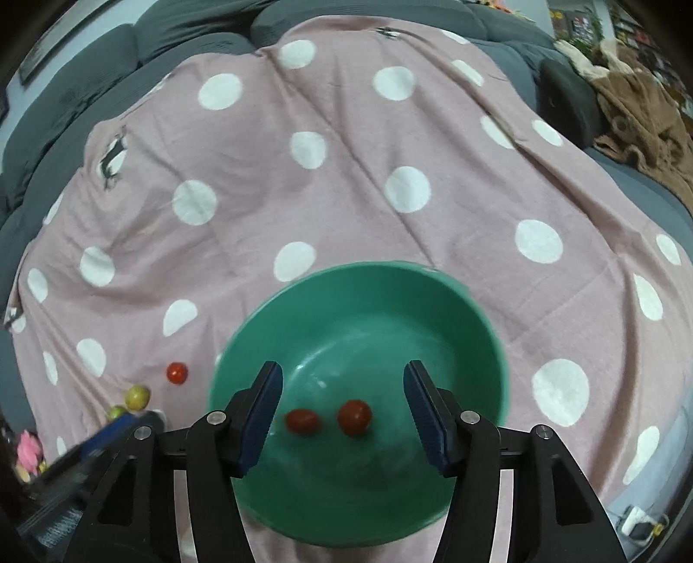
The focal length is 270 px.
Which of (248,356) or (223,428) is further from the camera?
(248,356)

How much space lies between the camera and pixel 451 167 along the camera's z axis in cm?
31.9

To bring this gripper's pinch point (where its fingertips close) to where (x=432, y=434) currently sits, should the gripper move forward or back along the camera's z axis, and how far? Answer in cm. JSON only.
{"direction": "back", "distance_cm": 5.3}

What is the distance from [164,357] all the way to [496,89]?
72.8 centimetres

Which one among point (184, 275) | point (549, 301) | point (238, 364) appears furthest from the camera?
point (184, 275)

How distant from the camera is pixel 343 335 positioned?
0.26 m

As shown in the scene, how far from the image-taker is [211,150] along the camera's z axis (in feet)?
0.99

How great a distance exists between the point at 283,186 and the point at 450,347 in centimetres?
33.0

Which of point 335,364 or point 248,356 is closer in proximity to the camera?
point 248,356

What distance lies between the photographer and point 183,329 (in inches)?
12.78

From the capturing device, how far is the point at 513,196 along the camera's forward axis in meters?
0.29

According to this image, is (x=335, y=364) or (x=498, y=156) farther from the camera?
(x=498, y=156)

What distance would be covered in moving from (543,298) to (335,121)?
382 millimetres

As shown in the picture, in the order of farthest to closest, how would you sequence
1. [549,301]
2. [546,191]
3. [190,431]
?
[546,191] > [549,301] > [190,431]

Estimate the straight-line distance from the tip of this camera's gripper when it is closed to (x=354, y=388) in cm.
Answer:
11.2

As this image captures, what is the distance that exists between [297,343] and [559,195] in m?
0.39

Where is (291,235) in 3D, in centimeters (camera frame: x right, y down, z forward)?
(-8.2, -9.3, 39.7)

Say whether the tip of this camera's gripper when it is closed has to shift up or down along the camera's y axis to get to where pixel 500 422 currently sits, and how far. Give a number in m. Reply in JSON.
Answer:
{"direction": "down", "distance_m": 0.028}

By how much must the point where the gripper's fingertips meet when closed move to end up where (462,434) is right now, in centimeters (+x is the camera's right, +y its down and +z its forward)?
(3.6, 0.7, -5.9)

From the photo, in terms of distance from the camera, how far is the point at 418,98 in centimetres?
31.1

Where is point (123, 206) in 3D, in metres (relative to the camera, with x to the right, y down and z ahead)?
(-0.324, -0.132, 0.273)

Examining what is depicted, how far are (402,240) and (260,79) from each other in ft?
1.12

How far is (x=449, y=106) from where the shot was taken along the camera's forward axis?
0.30m

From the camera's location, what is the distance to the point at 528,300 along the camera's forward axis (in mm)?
240

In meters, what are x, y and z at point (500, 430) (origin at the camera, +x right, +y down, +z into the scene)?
(0.052, 0.045, 0.071)

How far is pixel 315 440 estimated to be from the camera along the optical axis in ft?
0.67

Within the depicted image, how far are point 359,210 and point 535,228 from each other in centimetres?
25.1
